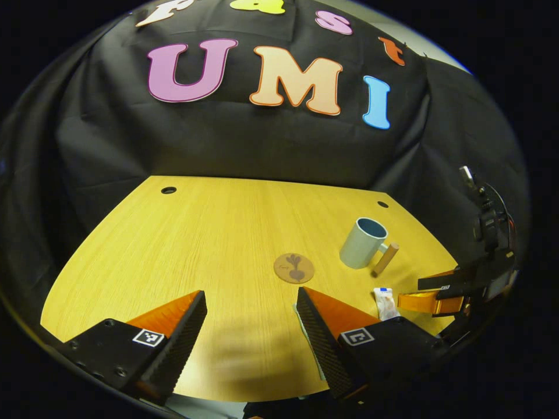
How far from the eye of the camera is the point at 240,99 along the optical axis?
1.730 ft

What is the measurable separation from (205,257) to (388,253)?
345mm

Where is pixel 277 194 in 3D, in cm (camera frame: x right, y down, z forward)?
(-0.6, -6.0, 63.9)

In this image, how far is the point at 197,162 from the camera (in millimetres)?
634

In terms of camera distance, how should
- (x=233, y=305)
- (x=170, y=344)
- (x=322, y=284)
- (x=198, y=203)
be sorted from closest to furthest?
(x=170, y=344) → (x=233, y=305) → (x=322, y=284) → (x=198, y=203)

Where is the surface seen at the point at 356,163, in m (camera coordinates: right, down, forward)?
(0.349, -0.234, 0.769)

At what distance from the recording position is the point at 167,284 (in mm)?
247

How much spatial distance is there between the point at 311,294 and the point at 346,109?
0.773 m

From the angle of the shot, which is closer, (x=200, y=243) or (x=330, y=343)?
(x=330, y=343)

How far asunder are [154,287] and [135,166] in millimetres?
595

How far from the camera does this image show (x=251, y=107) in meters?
0.557

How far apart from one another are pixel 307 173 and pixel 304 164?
0.158 feet

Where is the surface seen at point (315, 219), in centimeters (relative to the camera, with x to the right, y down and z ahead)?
(10.2, 3.2, 51.9)

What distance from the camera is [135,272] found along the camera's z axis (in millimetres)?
248

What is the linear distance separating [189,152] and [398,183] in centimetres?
101.0

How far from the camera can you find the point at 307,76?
51.6 centimetres

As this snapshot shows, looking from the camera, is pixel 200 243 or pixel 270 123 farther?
pixel 270 123

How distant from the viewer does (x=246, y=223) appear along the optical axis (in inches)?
17.91

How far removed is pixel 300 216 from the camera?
52.5 centimetres

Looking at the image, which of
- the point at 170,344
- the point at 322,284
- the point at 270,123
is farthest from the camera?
the point at 270,123

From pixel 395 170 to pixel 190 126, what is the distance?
3.184ft

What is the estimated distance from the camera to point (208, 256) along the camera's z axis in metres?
0.332

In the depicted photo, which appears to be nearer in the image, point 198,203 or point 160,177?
point 198,203
